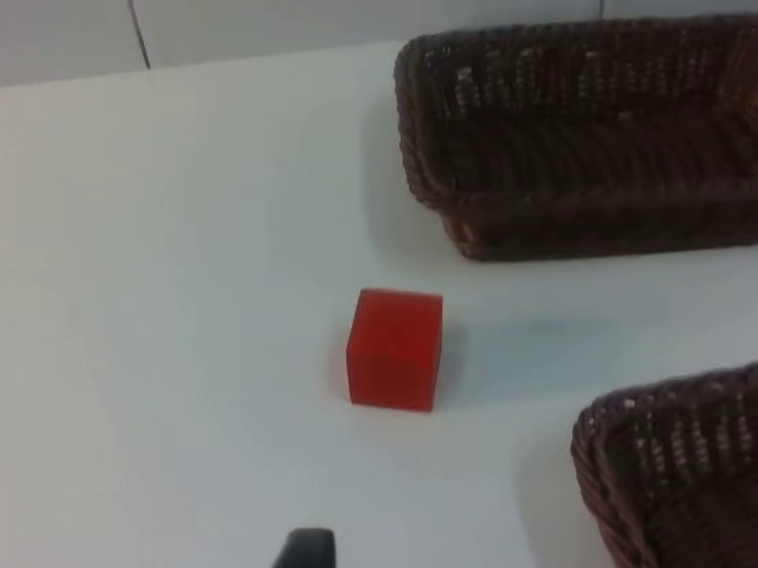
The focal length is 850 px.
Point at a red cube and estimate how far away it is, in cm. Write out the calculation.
Position in the image: (394, 350)
Opposite edges: (386, 408), (401, 290)
Apparent size = sqrt((401 - 386)^2 + (408 - 290)^2) = 119 px
Real size ≈ 6.8 cm
Distance from the camera = focal length * real size / apparent size = 850 * 6.8 / 119 = 48.6 cm
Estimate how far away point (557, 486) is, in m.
0.461
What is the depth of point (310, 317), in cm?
54.9
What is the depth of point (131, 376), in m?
0.526
